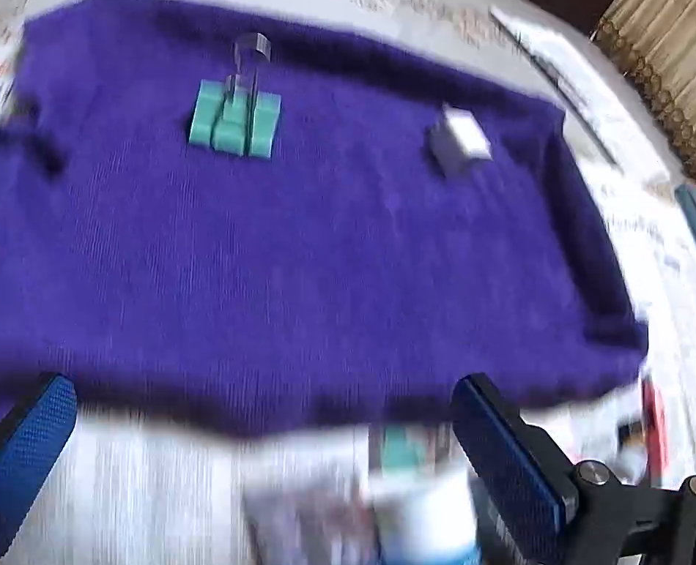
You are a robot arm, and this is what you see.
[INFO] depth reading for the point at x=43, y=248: 14.0cm
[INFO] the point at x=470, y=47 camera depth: 39.0cm
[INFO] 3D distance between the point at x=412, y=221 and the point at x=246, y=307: 10.3cm
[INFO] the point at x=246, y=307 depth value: 17.6cm
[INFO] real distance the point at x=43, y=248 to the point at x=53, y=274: 1.2cm
